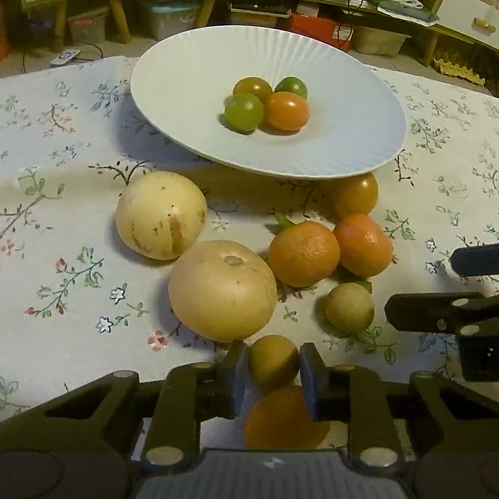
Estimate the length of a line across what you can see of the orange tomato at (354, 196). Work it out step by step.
True span ≈ 3.2 cm
Edges: (331, 201), (378, 191)
Span in pixels = √((378 - 331)² + (201 - 191)²) = 48 px
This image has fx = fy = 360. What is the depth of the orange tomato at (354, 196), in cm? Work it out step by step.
Depth = focal length · true span / span in pixels = 360 · 3.2 / 48 = 24.0 cm
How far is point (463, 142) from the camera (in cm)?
32.4
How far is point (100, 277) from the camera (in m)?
0.183
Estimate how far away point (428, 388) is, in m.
0.085
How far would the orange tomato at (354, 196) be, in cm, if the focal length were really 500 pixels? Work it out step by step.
Depth = focal length · true span / span in pixels = 500 · 3.2 / 48 = 33.3 cm
